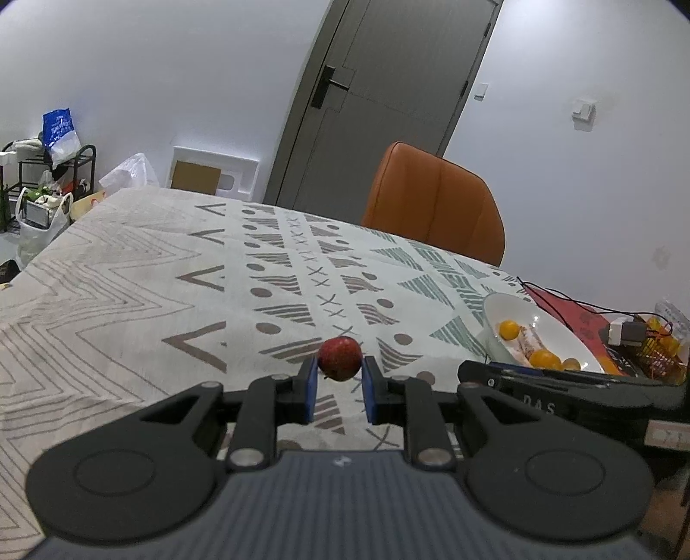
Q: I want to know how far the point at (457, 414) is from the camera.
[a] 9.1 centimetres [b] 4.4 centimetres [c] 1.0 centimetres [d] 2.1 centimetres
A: [a] 9.1 centimetres
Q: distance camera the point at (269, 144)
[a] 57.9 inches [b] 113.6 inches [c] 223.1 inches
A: [a] 57.9 inches
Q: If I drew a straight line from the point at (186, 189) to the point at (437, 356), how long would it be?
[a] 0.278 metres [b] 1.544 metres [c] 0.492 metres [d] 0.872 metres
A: [b] 1.544 metres
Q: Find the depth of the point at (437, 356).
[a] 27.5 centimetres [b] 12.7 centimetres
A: [a] 27.5 centimetres
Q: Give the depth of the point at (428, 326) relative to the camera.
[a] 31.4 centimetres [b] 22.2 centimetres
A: [a] 31.4 centimetres
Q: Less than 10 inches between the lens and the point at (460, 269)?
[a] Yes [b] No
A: [b] No
